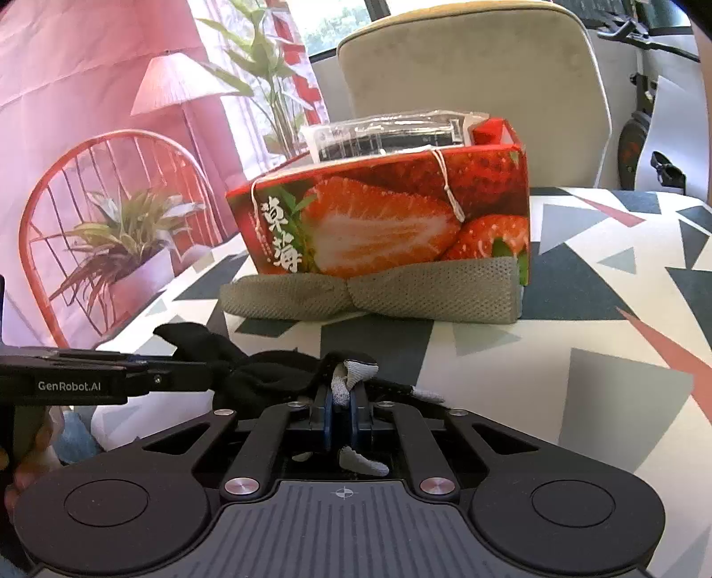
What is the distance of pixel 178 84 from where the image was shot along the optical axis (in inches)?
19.41

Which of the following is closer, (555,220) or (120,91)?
(555,220)

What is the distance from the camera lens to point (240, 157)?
670 millimetres

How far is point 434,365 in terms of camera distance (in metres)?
0.232

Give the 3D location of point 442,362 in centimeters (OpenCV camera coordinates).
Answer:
(7.4, 3.7, 23.2)

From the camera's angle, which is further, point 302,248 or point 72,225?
point 72,225

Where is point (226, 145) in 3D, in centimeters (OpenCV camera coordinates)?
(-25.0, -36.4, 63.3)

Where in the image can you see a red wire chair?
(43, 305)

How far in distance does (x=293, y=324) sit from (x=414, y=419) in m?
0.248

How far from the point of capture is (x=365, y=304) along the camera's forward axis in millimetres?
291

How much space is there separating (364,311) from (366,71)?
0.396m

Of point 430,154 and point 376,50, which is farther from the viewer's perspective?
point 376,50

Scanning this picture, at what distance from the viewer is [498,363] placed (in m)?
0.213

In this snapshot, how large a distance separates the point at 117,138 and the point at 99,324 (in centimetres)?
32.4

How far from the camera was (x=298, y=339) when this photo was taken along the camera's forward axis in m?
0.303

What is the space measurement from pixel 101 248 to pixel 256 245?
1.022 ft

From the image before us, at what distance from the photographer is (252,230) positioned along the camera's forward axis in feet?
1.164

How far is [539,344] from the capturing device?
0.212 meters
